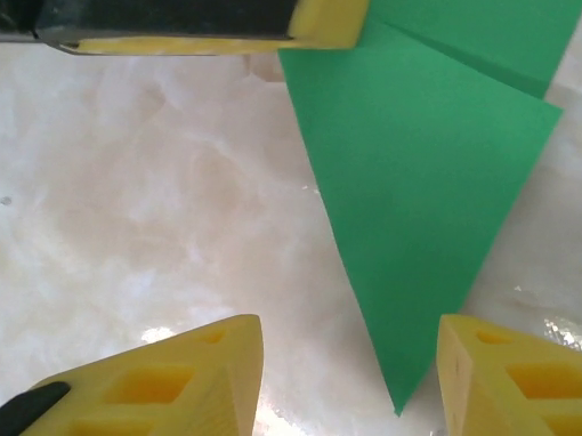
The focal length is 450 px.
Query: Up or down in my own frame, to aim at the green paper located at x=425, y=147?
Result: Up
Query: How much does the wrist need to advance for the fingertips to be even with the green paper located at x=425, y=147? In cm, please.
Result: Around 6 centimeters
Query: left or right of the gripper, the green paper located at x=425, y=147?
Result: Right
